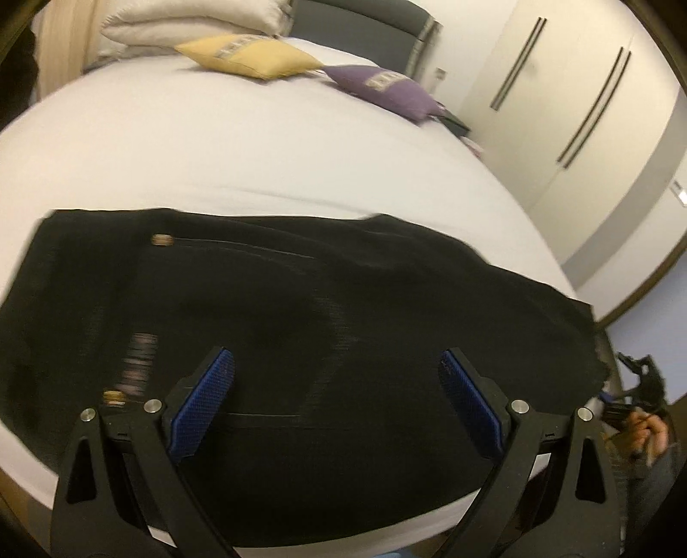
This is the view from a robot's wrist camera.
Operator: Compare point x=544, y=189 with point x=416, y=103: which one is closer to the camera?
Robot: Between point x=416, y=103 and point x=544, y=189, the nearer to the camera turns out to be point x=416, y=103.
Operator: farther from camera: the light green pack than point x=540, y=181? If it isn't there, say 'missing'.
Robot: missing
Operator: Give an estimate of the distance between point x=518, y=160 and point x=516, y=115.
Robot: distance from point x=518, y=160 to point x=516, y=115 is roughly 0.41 m
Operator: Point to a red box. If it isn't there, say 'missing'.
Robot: missing
